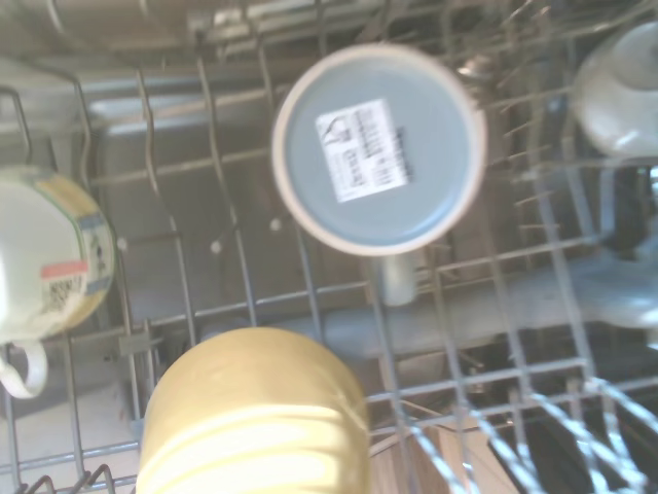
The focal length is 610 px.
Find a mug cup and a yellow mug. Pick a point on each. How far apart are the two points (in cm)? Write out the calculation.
Mug cup: at (378, 147), depth ≈ 22.5 cm
Yellow mug: at (255, 410), depth ≈ 23.6 cm
Difference across the image ≈ 10.9 cm
Depth difference = 23.6 - 22.5 = 1.1 cm
Total distance = sqrt(difference across the image^2 + depth difference^2) = sqrt(10.9^2 + 1.1^2) = 11.0 cm
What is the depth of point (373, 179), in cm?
22.6
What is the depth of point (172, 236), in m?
0.32
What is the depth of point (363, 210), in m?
0.23
